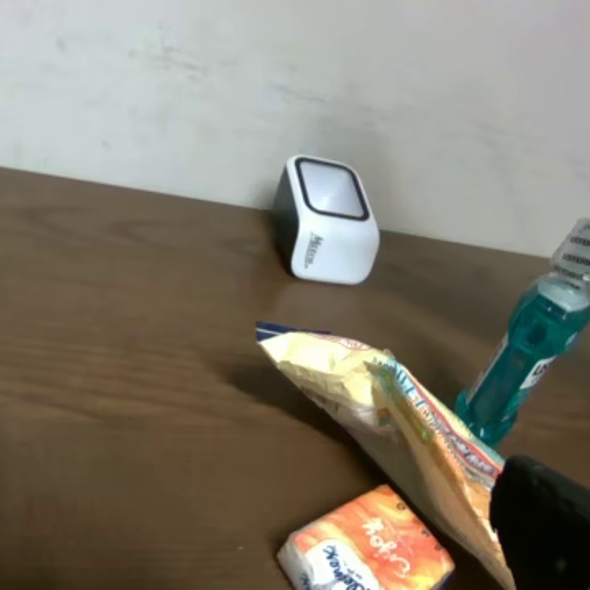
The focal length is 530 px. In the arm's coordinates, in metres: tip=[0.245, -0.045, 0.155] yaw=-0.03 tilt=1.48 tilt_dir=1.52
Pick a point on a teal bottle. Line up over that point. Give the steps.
Teal bottle: at (551, 317)
Where the gripper would land: below the picture
Error right in the picture ≈ 0.210 m
Error up in the picture ≈ 0.203 m
Picture right, in the arm's axes = (cos(yaw), sin(yaw)) = (cos(-0.03), sin(-0.03)) = (1.000, -0.030)
Picture up, in the arm's axes = (-sin(yaw), cos(yaw)) = (0.030, 1.000)
Move = error right · picture right + error up · picture up = 0.210 · (1.000, -0.030) + 0.203 · (0.030, 1.000) = (0.216, 0.197) m
Goal = tip + move = (0.245, -0.045) + (0.216, 0.197) = (0.461, 0.152) m
Distance to move = √(0.216² + 0.197²) = 0.292 m
Lined up already (within 0.02 m)? 0.292 ≥ 0.02, so no
